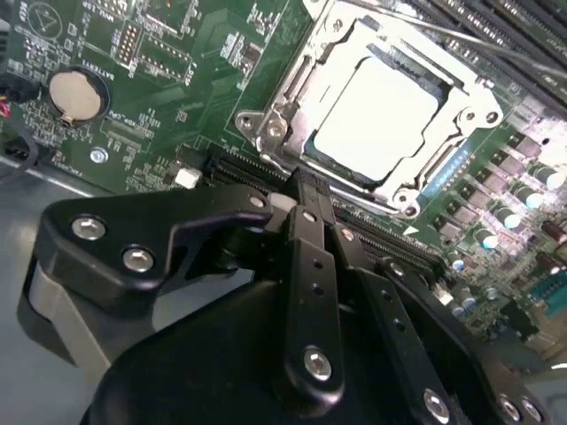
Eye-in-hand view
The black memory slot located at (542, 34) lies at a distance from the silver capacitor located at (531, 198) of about seven centimetres.
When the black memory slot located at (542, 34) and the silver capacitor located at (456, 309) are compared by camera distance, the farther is the silver capacitor.
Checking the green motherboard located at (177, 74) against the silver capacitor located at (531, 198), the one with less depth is the green motherboard.
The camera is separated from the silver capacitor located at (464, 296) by twenty-one centimetres.
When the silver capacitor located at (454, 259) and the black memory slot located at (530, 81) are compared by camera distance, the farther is the silver capacitor.
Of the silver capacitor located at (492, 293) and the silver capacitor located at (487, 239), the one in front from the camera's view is the silver capacitor located at (487, 239).
